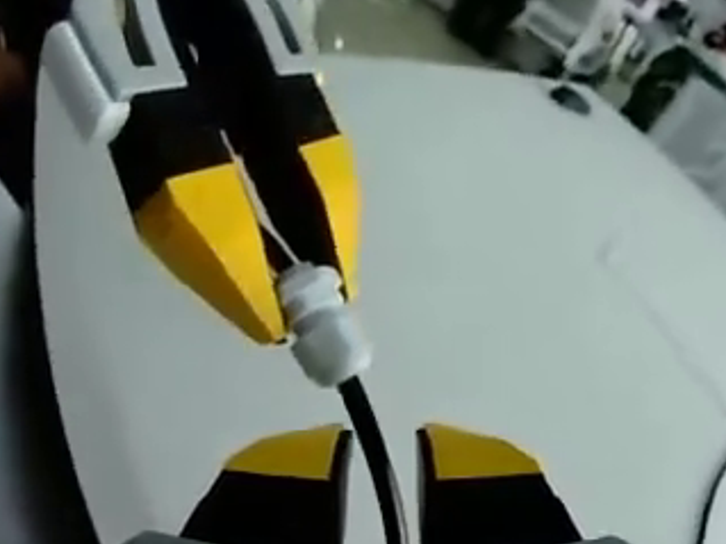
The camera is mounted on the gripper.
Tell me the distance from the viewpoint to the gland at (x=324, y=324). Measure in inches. 4.8
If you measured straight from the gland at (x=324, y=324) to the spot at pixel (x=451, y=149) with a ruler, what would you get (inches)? 20.3
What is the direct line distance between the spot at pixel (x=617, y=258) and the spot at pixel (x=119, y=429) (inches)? 22.6
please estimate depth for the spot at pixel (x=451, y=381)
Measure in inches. 14.0
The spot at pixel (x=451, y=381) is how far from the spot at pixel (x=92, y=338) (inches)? 10.1
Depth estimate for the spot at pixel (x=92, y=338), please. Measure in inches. 10.8
